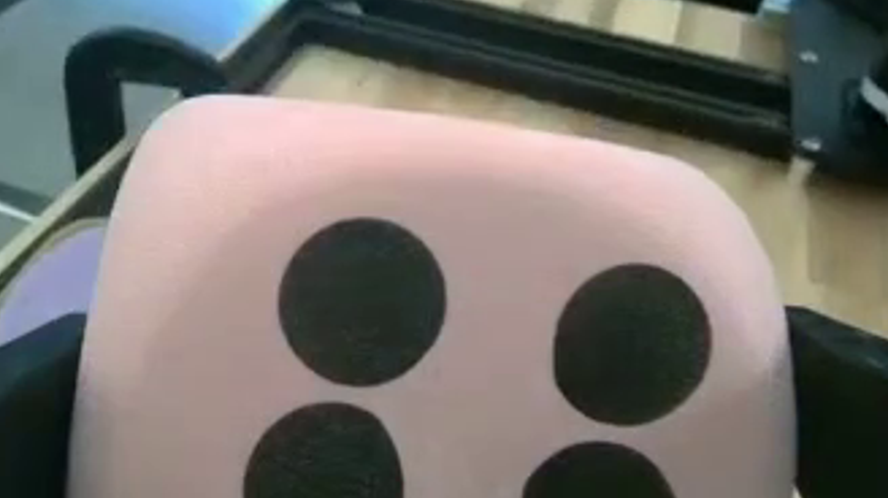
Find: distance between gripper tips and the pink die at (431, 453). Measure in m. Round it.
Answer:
Close to 0.02 meters.
